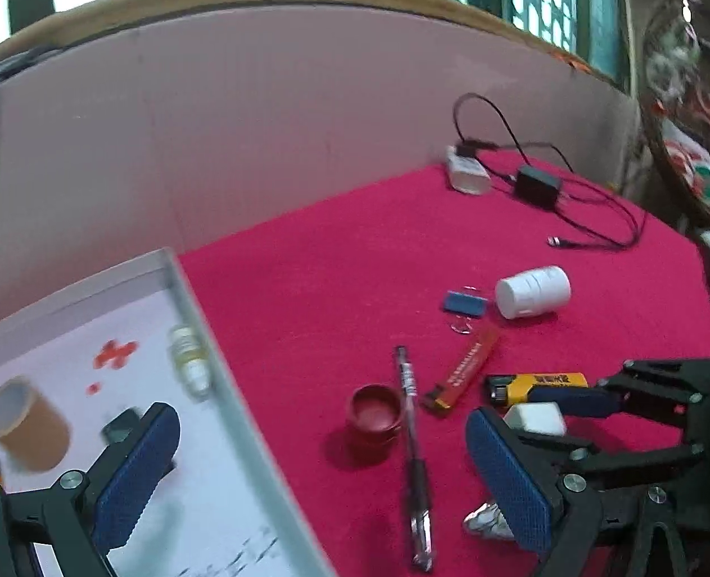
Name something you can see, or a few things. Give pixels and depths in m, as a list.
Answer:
- white tray (232, 393): 0.165 m

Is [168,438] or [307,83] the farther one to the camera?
[307,83]

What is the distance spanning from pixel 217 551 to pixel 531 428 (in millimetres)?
173

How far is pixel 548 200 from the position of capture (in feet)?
1.357

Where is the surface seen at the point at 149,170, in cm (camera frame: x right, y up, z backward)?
(-19.3, 11.8, -27.7)

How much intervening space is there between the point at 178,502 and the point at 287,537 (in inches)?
2.54

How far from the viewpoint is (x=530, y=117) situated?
2.217 feet

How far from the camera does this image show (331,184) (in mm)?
426

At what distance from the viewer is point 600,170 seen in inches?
53.82

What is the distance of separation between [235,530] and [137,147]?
1.043 ft

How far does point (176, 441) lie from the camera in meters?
0.098

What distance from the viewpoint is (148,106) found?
0.806 ft

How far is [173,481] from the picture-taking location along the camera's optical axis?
0.154 metres

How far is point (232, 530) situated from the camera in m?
0.137

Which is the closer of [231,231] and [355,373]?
[355,373]

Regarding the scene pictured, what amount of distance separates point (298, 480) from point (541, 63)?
3.024ft

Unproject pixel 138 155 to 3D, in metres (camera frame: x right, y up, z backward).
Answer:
(-0.199, 0.130, -0.263)

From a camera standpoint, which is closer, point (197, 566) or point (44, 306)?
point (197, 566)
